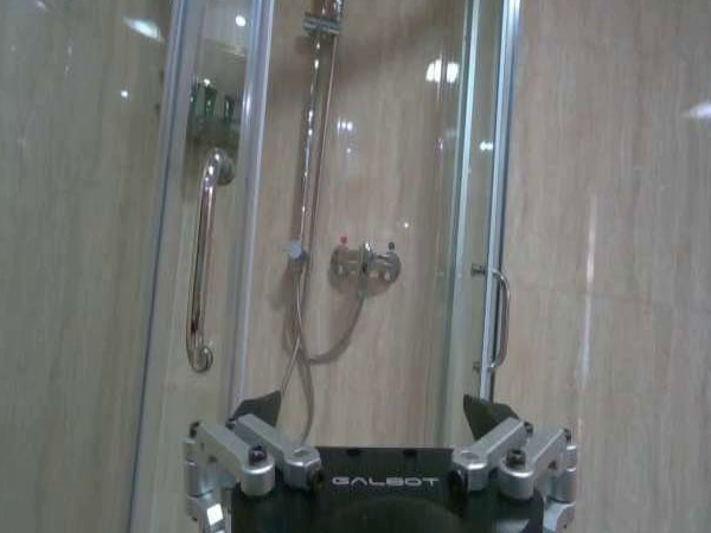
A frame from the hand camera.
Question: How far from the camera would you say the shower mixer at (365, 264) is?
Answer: around 112.6 centimetres

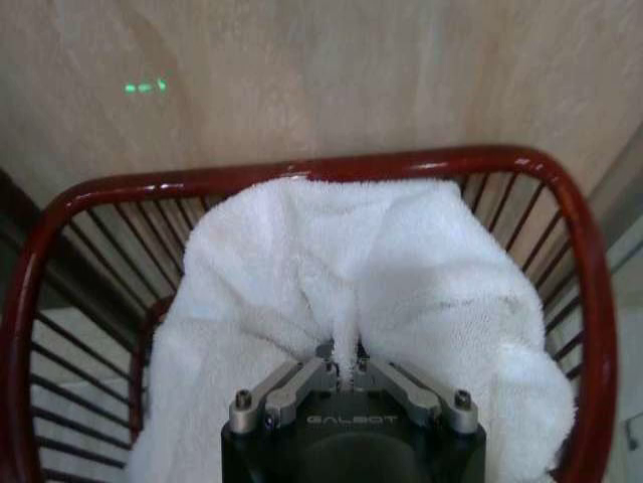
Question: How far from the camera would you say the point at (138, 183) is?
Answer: around 24.5 centimetres

